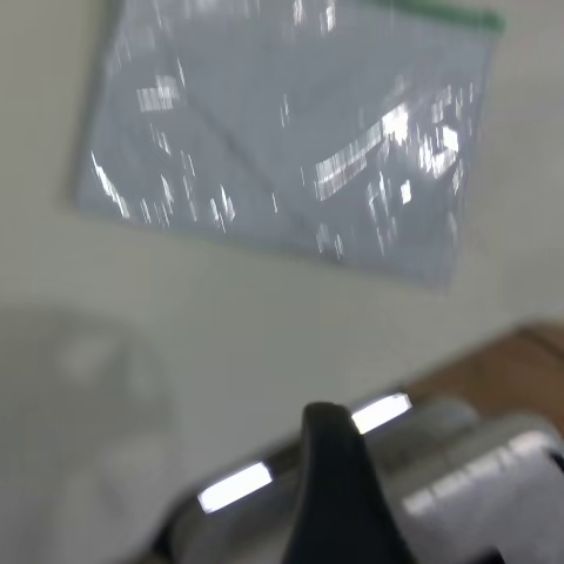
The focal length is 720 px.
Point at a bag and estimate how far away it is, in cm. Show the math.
Location: (283, 128)
Edges: (94, 75), (471, 151)
Size in the image = √((471 − 94)² + (151 − 75)²) = 385 px
Physical size ≈ 30.9 cm
Distance from the camera = focal length × physical size ÷ size in the image = 720 × 30.9 ÷ 385 = 57.8 cm
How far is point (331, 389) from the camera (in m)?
0.568
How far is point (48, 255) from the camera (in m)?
0.527
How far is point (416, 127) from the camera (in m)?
0.581
